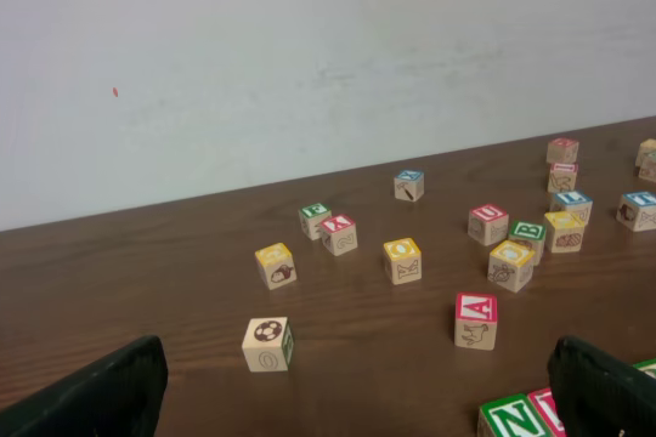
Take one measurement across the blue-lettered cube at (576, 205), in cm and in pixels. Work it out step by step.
True span: about 4.2 cm
Edge pixels: (553, 196), (591, 211)
Apparent span = sqrt((591 - 553)^2 + (211 - 196)^2) = 41 px
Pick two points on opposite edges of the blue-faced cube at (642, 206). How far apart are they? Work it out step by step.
True span: about 4.5 cm
Edge pixels: (635, 231), (647, 191)
Apparent span = sqrt((647 - 635)^2 + (231 - 191)^2) = 42 px
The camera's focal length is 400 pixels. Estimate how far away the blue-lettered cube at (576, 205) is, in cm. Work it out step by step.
Depth = focal length * true span / apparent span = 400 * 4.2 / 41 = 41.0 cm
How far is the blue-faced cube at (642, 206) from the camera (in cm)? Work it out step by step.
Depth = focal length * true span / apparent span = 400 * 4.5 / 42 = 42.9 cm
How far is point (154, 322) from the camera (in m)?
0.37
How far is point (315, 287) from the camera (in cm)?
39.2
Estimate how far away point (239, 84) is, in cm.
55.0
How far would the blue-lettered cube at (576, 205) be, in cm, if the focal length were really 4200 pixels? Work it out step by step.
Depth = focal length * true span / apparent span = 4200 * 4.2 / 41 = 430.2 cm
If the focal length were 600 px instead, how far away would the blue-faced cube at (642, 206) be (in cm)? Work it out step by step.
Depth = focal length * true span / apparent span = 600 * 4.5 / 42 = 64.3 cm
